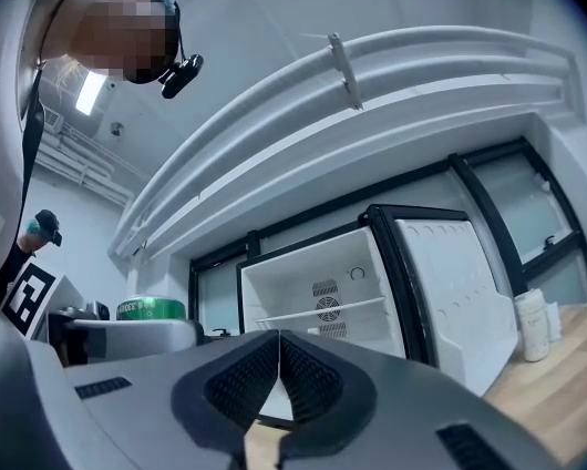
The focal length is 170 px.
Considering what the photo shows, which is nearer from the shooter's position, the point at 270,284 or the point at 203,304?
the point at 270,284

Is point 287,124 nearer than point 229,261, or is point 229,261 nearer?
point 287,124

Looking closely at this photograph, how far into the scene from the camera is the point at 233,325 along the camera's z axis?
1239 mm

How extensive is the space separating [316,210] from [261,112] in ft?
2.435

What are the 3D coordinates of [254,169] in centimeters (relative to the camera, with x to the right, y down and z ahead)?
(-27.1, -46.7, 112.5)

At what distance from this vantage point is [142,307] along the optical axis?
9.0 cm

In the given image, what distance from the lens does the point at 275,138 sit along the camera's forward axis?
0.912 meters

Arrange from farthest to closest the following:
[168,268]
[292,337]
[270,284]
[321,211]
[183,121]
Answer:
[183,121]
[168,268]
[321,211]
[270,284]
[292,337]

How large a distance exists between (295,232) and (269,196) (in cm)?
36.1

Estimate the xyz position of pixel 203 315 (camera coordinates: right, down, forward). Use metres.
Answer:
(-0.912, 0.806, 1.438)

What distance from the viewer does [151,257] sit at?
5.852ft

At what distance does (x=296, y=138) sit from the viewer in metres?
0.980

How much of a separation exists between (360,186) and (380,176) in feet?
0.492

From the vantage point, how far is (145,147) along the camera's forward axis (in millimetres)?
1726

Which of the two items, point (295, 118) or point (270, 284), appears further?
point (295, 118)

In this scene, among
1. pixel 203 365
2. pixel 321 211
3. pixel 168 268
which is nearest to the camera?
pixel 203 365

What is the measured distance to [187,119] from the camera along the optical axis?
162.9cm

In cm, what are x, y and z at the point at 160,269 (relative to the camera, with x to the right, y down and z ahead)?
(-149.4, 37.0, 152.5)

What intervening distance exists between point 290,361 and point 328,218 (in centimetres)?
119.5

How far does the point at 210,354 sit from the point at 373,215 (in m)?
0.342

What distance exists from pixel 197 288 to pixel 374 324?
5.686 ft

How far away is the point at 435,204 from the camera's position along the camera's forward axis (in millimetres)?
916

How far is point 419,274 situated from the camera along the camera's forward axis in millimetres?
254
